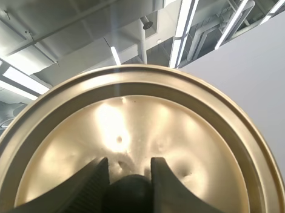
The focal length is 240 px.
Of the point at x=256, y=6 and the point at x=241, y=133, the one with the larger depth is the point at x=256, y=6.
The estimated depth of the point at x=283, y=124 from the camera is 1.3ft.
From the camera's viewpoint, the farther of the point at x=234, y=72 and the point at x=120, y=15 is the point at x=120, y=15.
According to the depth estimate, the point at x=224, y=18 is 11.9ft from the camera.
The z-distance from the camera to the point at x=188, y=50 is 13.7ft.
